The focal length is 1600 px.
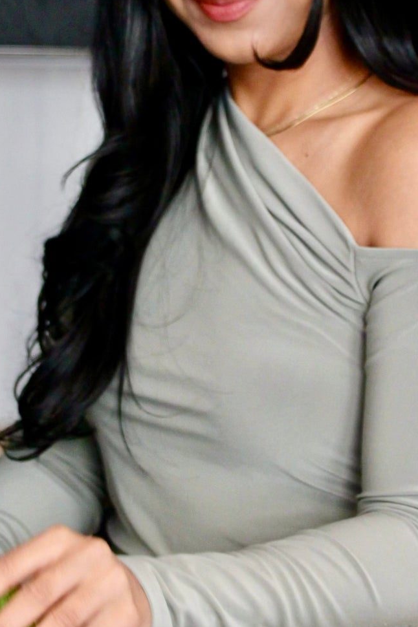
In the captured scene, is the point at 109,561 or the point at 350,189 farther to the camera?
the point at 350,189

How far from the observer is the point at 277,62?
1307 mm

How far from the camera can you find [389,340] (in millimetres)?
1149

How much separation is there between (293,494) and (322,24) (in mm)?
386

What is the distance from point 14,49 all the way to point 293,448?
174 cm

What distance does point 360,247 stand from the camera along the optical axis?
3.97 ft

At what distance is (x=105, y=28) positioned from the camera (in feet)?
4.80

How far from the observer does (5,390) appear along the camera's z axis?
3.09 m

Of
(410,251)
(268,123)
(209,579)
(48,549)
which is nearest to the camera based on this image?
(48,549)

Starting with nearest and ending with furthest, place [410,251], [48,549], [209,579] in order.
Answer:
[48,549], [209,579], [410,251]

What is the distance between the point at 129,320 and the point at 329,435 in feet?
0.71

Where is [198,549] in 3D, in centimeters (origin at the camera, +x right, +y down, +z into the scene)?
(-1, 19, 129)

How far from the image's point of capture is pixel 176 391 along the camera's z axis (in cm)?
129

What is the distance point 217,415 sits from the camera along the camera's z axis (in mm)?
1259

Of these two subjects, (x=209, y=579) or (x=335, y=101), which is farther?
(x=335, y=101)

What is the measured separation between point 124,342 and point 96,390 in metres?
0.05

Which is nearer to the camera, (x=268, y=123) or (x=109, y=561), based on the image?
(x=109, y=561)

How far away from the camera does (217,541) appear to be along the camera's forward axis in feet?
4.19

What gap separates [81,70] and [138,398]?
1.80m

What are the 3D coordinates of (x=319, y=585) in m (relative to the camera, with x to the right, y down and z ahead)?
(0.07, 0.17, 1.02)

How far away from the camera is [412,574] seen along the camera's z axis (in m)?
1.07

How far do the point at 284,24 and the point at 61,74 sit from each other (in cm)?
181

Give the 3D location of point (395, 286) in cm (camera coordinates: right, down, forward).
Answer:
(14, -2, 117)
